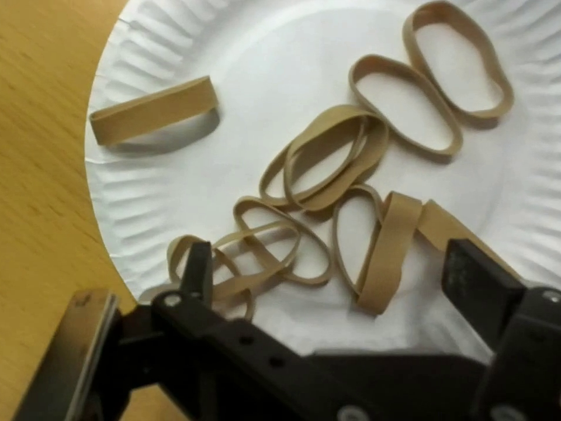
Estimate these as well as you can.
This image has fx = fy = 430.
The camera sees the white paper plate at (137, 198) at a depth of 20 cm.
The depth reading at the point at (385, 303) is 20 cm.
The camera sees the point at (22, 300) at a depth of 23 cm.
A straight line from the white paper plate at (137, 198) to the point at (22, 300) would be 9 cm long.
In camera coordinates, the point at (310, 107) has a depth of 19 cm.
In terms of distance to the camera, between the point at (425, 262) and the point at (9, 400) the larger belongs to the point at (9, 400).
